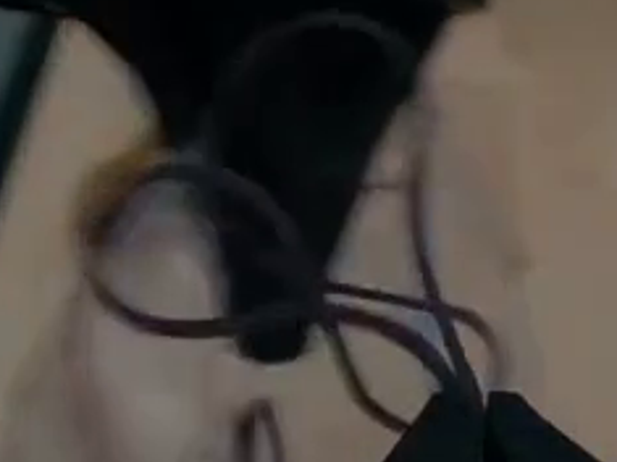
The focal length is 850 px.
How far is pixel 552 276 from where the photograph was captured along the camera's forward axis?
1.262ft

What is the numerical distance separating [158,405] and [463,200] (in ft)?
0.568

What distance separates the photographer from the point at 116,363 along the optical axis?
360 millimetres

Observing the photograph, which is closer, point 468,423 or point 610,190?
point 468,423

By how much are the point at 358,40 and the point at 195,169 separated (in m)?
0.038

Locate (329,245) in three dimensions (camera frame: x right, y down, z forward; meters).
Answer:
(0.004, 0.003, 0.163)

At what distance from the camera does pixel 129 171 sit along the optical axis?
1.348ft

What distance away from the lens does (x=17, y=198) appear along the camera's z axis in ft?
1.361

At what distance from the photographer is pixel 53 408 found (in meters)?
0.347

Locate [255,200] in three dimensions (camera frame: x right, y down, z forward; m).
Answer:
(-0.009, -0.005, 0.156)

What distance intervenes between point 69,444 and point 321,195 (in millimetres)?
222

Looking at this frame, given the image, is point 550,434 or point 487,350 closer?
point 550,434

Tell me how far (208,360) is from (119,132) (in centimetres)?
14.2

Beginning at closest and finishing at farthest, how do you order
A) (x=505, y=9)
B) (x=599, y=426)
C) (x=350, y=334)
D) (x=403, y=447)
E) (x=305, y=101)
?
1. (x=403, y=447)
2. (x=305, y=101)
3. (x=599, y=426)
4. (x=350, y=334)
5. (x=505, y=9)

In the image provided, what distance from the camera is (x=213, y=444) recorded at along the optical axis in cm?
33.6

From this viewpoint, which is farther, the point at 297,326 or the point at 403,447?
the point at 297,326

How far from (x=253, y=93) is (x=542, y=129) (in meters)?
0.323

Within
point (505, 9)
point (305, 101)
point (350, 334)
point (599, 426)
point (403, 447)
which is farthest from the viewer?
point (505, 9)

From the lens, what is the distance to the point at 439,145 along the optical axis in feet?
1.430

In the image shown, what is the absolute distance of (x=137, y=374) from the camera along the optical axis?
0.356 m

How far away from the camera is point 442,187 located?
1.375 ft

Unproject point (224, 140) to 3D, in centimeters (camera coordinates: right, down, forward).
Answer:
(-1.5, -1.6, 15.7)

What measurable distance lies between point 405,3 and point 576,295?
262 millimetres
